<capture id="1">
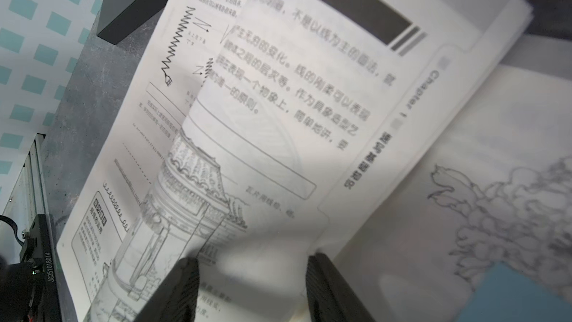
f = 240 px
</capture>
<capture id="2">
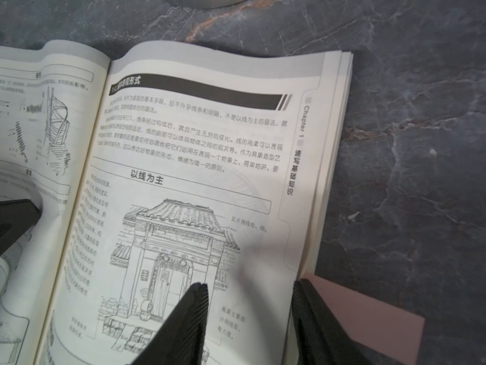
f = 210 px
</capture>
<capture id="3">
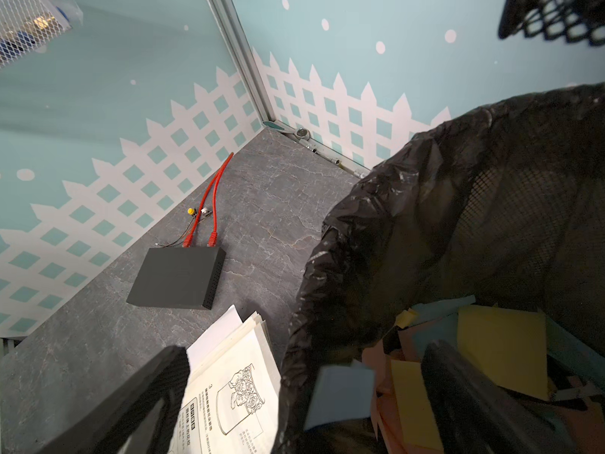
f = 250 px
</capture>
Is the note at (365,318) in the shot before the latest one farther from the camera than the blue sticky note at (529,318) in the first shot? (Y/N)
Y.

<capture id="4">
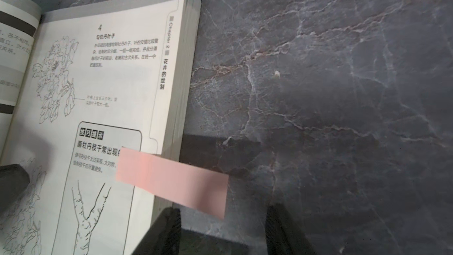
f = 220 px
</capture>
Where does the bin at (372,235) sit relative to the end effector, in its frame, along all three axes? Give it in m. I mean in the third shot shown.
Right: 0.032 meters / up: 0.026 meters / forward: 0.046 meters.

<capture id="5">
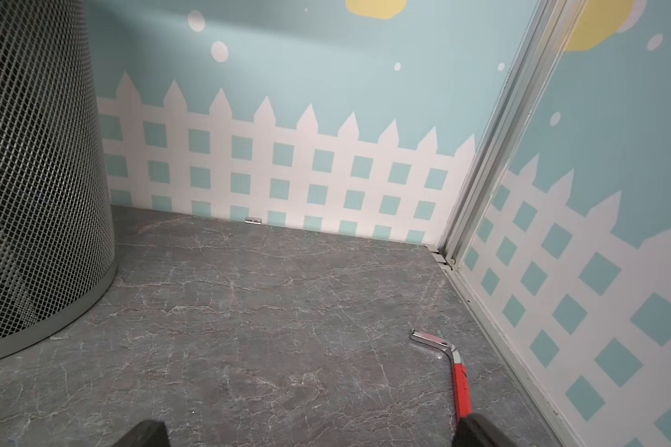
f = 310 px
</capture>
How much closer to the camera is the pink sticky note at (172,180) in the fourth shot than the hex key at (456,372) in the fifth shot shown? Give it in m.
0.174 meters.

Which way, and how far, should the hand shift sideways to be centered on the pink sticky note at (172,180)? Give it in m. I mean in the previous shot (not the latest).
Left: 0.027 meters.

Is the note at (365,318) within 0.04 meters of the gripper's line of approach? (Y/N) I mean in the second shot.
N.

